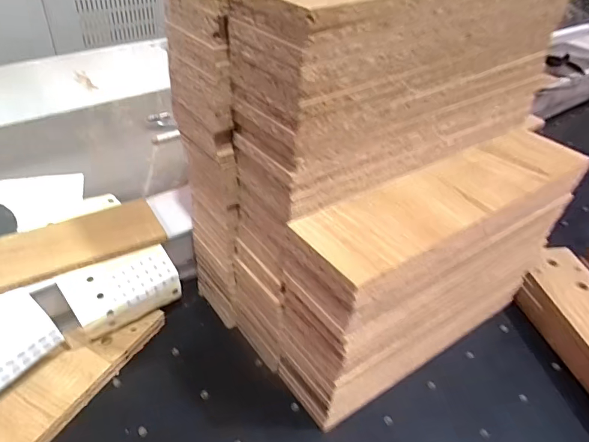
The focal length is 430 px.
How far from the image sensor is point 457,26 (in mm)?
406

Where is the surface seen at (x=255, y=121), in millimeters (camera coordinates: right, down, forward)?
(-36, -85, 374)

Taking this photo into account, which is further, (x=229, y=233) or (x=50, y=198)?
(x=50, y=198)

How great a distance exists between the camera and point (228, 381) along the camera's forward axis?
1.704 feet

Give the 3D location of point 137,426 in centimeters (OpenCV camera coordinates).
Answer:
(-18.2, 23.7, 45.3)

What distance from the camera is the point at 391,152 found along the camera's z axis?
17.21 inches

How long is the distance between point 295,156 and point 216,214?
0.175m

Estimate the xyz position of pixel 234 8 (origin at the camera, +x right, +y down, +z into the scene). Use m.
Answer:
(-0.049, -0.162, 0.343)

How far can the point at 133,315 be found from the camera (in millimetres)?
512

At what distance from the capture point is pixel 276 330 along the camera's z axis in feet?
1.609

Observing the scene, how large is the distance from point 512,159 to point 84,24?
6.785 feet

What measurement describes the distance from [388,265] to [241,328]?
0.906ft

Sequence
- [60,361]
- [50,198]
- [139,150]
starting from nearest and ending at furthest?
[60,361], [50,198], [139,150]

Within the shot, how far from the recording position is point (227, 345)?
22.20 inches

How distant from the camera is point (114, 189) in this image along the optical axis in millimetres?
644

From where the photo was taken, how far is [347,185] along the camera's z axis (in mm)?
423

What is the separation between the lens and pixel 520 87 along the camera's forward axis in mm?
537

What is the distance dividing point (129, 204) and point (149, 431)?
302 mm

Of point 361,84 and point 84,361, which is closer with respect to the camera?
point 361,84

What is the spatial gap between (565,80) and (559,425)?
32.98 inches

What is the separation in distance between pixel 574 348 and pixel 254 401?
16.33 inches

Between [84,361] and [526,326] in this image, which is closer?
[84,361]

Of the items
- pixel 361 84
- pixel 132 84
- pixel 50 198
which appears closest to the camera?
pixel 361 84
